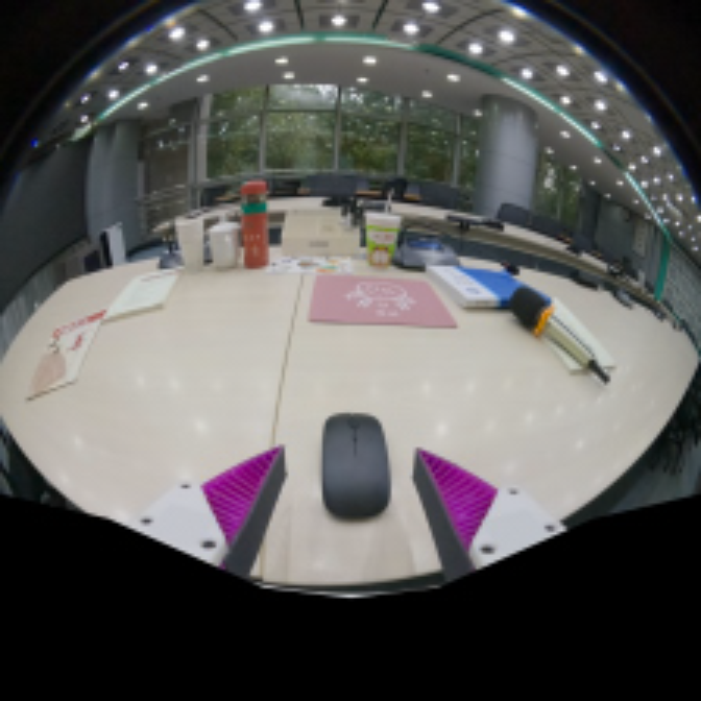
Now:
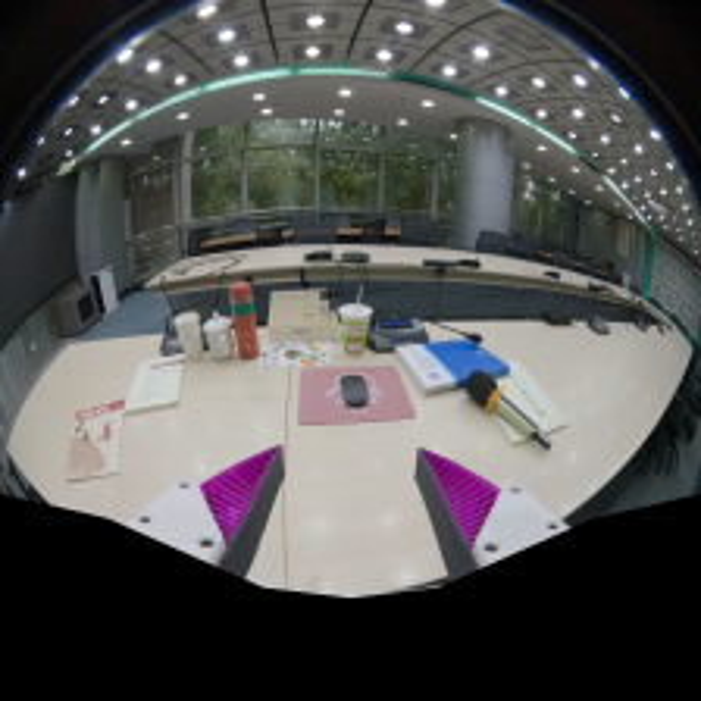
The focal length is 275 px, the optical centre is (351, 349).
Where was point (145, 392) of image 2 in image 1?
[131, 299]
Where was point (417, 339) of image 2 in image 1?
[449, 263]
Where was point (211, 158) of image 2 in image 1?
[229, 121]
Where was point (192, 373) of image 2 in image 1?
[187, 281]
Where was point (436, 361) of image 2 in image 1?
[473, 280]
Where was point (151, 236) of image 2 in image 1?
[163, 195]
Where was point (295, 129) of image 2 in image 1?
[317, 97]
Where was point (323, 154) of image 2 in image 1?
[344, 122]
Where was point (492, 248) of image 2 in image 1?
[514, 220]
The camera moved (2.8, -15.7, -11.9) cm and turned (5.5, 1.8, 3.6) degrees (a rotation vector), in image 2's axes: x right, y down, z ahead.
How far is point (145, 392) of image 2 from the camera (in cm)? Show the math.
Match in image 1: (131, 299)
Lens distortion: too large to triangulate
Estimated depth ≈ 58.4 cm
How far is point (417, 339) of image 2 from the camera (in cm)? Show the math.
Match in image 1: (449, 263)
Lens distortion: too large to triangulate
Estimated depth ≈ 86.1 cm
